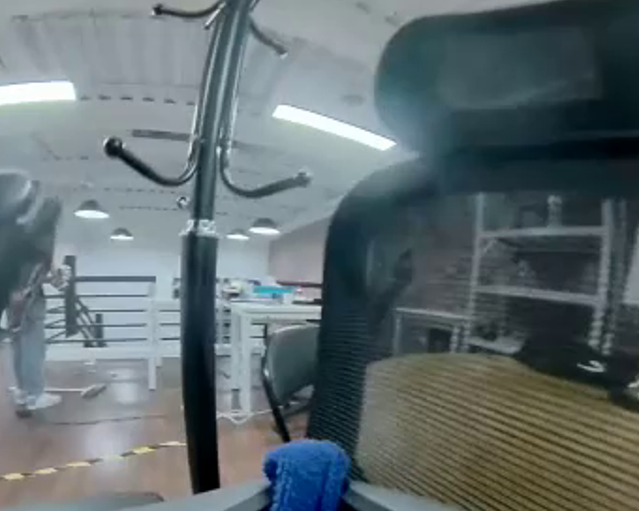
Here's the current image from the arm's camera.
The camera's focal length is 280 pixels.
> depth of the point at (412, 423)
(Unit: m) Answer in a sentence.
Relative to the camera, the point at (412, 423) sits at a depth of 0.172 meters.
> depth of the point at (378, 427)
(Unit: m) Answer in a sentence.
Relative to the camera, the point at (378, 427) sits at a depth of 0.188 meters.
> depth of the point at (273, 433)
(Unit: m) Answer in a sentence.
Relative to the camera, the point at (273, 433) sits at a depth of 1.545 meters.
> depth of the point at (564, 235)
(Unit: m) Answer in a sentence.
Relative to the camera, the point at (564, 235) sits at a depth of 0.148 meters.
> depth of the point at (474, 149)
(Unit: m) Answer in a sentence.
Relative to the camera, the point at (474, 149) sits at a depth of 0.203 meters.
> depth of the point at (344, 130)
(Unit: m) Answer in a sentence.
Relative to the camera, the point at (344, 130) sits at a depth of 2.779 meters.
